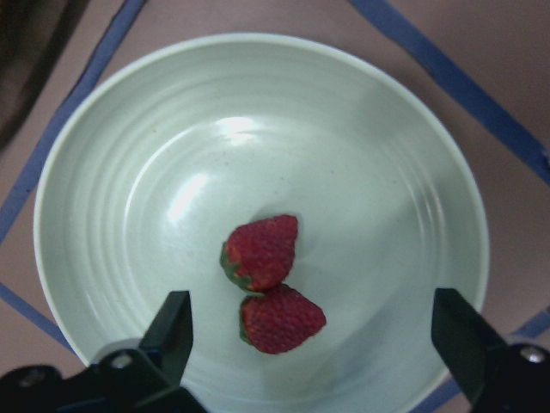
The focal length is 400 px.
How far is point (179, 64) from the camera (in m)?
0.156
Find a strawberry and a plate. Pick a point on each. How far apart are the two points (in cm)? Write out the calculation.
Strawberry: pixel (279, 318), depth ≈ 17.3 cm
Plate: pixel (220, 132), depth ≈ 17.4 cm
Offset across the image ≈ 8.4 cm
Depth offset = 17.4 - 17.3 = 0.1 cm
Straight-line distance = √(offset across the image² + depth offset²) = √(8.4² + 0.1²) = 8.4 cm
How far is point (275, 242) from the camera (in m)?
0.170
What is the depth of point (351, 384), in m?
0.197
